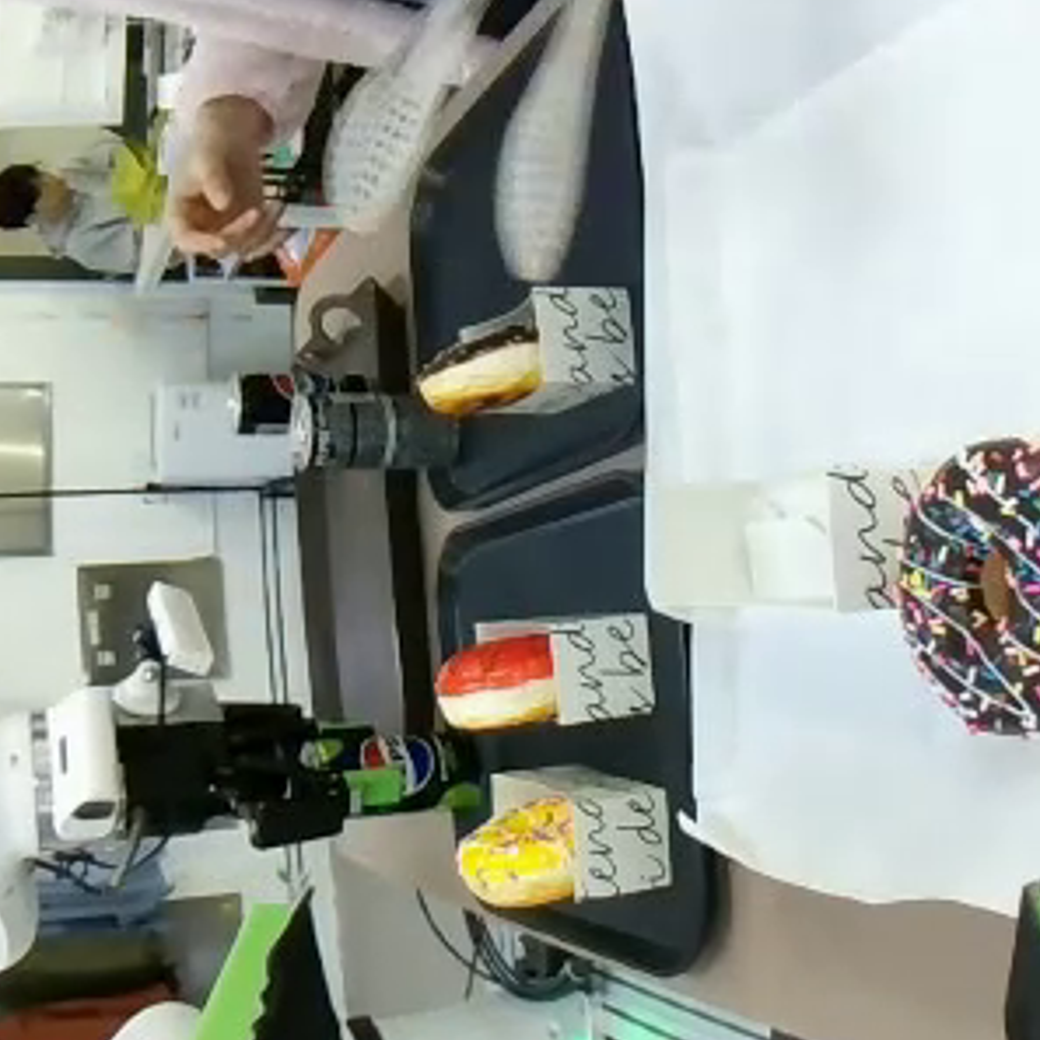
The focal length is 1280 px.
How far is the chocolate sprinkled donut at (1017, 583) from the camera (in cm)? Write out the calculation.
Real span ≈ 9.1 cm
Edges: (1017, 439), (1017, 733)
Span in the image = 733 - 439 = 294 px
Depth = focal length * real span / span in the image = 1280 * 9.1 / 294 = 39.6 cm
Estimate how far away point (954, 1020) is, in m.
0.468
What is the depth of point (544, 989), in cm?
99.1
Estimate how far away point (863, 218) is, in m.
0.457
